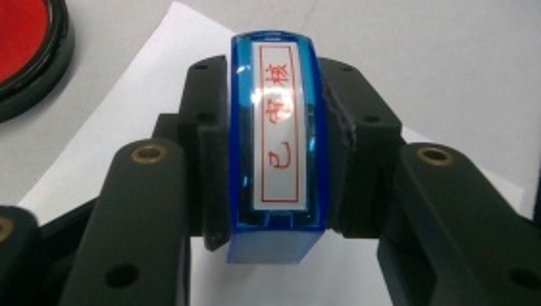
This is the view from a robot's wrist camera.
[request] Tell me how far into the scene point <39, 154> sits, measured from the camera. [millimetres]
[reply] 137 mm
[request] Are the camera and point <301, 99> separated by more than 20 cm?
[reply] no
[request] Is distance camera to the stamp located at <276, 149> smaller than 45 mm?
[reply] no
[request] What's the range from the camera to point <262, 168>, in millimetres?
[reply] 88 mm
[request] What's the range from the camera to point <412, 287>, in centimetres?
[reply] 7.8 cm
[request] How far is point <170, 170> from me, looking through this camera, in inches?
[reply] 2.9 in
